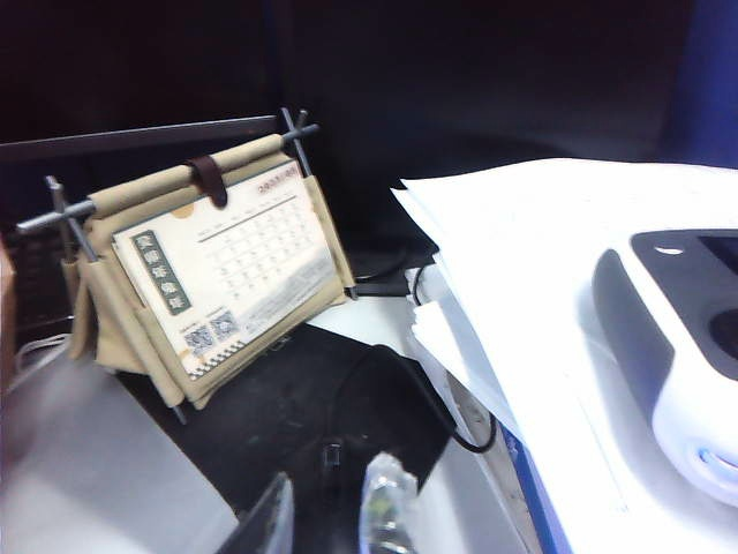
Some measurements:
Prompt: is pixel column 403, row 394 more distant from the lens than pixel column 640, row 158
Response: No

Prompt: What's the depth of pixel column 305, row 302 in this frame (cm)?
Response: Pixel column 305, row 302 sits about 46.4 centimetres away.

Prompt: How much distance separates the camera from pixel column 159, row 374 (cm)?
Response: About 36.0 centimetres.

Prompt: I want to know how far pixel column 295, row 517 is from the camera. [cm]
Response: 28.7 centimetres, roughly.

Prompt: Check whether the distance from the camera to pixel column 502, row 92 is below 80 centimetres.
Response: Yes

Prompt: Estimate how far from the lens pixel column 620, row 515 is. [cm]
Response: 17.1 centimetres, roughly.

